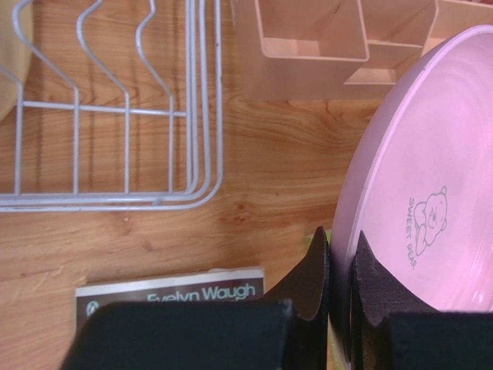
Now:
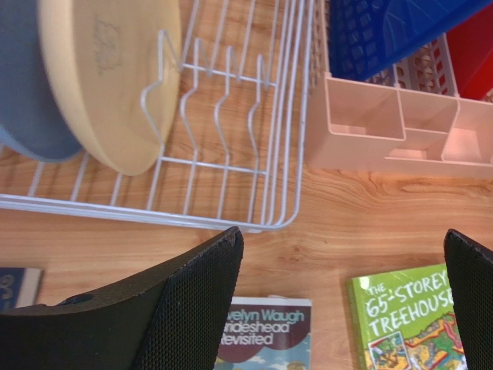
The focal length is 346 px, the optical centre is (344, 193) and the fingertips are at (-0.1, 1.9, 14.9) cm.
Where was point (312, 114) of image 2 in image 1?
[242, 26]
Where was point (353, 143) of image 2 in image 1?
[300, 67]
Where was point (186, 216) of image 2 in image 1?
[76, 193]
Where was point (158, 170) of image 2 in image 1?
[21, 121]
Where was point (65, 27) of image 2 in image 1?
out of view
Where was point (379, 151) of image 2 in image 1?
[336, 75]
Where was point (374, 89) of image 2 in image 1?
out of view
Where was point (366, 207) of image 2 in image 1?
[325, 145]
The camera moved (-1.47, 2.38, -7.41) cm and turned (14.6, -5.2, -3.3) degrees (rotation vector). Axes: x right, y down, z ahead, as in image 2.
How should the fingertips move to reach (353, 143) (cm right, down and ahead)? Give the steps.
Match in image 1: (300, 67)
Lens distortion: small
Without the rotation = (300, 67) rotated by (-14.6, 5.2, 3.3) degrees = (338, 159)
Shift in y = 159 − 143 = 16 px
Pixels from centre = 159 − 193 = -34 px
Depth = (focal length × move down − pixels from centre × move ahead) / shift = (346 × 2.38 − (-34) × (-7.41)) / 16 = (823.48 − 251.94) / 16 = 571.54 / 16 = 35.7 cm
Right of the camera ≈ 1.0 cm
Down from the camera ≈ -5.3 cm
From the fingertips = (right, down, depth) − fingertips = (1.0, -5.3, 35.7) − (-0.1, 1.9, 14.9) = (1.1, -7.2, 20.8) cm
Between the fingers? no
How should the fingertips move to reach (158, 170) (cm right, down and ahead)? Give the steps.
Match in image 1: (21, 121)
Lens distortion: small
Without the rotation = (21, 121) rotated by (-14.6, 5.2, 3.3) degrees = (84, 196)
Shift in x = 84 − 158 = -74 px
Pixels from centre = 84 − 344 = -260 px
Depth = (focal length × move right − pixels from centre × move ahead) / shift = (346 × (-1.47) − (-260) × (-7.41)) / (-74) = (-508.62 − 1926.6) / (-74) = -2435.22 / (-74) = 32.9 cm
Right of the camera ≈ -17.8 cm
Down from the camera ≈ -2.2 cm
From the fingertips = (right, down, depth) − fingertips = (-17.8, -2.2, 32.9) − (-0.1, 1.9, 14.9) = (-17.7, -4.1, 18.0) cm
Between the fingers? no
